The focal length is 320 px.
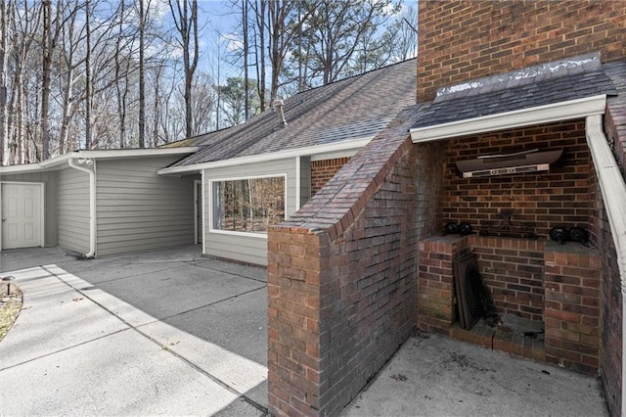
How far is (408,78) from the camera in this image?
24.6ft

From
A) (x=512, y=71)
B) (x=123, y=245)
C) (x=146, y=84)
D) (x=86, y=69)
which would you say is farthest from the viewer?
(x=146, y=84)

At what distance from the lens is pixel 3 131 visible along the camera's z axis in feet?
39.1

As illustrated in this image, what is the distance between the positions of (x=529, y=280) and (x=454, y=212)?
3.59 feet

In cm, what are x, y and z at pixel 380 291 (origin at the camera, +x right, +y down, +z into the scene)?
(59, 72, 281)

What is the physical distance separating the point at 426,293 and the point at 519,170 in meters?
1.62

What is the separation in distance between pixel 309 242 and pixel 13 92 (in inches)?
756

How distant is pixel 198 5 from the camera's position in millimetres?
16438

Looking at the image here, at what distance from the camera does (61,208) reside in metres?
10.0

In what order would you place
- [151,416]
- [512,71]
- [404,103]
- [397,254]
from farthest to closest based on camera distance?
[404,103]
[512,71]
[397,254]
[151,416]

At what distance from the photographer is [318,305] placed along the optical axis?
6.73ft

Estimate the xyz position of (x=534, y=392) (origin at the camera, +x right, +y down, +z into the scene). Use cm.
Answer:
(171, 142, 248)

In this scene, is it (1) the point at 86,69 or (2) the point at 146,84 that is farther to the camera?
(2) the point at 146,84

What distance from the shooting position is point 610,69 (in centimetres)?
314

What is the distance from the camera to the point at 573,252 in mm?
2746

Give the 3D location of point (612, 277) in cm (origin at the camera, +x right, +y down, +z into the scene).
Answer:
(201, 46, 216)

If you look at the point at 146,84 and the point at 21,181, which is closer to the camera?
the point at 21,181

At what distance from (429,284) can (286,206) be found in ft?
12.2

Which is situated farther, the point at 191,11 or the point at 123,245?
the point at 191,11

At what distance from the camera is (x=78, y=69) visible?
16.1 meters

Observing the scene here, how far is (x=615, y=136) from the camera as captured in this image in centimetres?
222

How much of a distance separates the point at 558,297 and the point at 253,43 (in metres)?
18.2

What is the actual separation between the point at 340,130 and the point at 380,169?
133 inches
